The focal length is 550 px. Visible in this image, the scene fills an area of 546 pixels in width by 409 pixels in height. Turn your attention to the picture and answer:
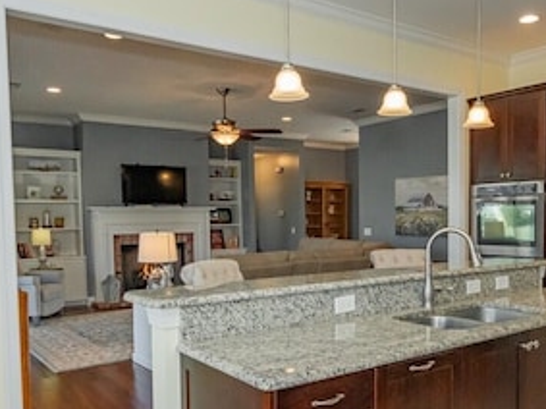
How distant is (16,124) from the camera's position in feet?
29.6

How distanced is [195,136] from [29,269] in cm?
355

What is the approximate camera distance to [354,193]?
41.1 ft

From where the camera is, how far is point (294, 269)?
5.89 meters

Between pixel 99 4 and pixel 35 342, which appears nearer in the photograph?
pixel 99 4

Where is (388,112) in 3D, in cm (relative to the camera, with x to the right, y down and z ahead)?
(68, -52, 319)

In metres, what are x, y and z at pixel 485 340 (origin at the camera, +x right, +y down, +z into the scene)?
(0.88, 0.57, 2.16)

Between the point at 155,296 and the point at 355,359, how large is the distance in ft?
2.72

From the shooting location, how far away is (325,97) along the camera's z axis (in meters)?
7.46

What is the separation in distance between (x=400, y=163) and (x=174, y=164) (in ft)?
12.7

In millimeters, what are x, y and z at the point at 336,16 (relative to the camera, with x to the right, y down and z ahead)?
(534, -1507, 4540)

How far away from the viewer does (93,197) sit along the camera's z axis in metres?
9.05

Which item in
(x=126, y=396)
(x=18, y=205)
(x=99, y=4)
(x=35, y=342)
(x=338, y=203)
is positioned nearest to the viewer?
(x=99, y=4)

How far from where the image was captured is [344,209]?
12.5m

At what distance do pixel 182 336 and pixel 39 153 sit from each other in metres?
7.53

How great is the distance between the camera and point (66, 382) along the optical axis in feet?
15.2

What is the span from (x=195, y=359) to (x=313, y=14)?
10.7 ft

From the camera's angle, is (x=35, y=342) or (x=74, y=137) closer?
(x=35, y=342)

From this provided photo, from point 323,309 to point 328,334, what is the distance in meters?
0.28

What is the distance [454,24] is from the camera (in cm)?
485

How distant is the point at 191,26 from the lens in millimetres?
3874

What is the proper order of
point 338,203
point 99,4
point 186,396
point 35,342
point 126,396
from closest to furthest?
point 186,396 → point 99,4 → point 126,396 → point 35,342 → point 338,203
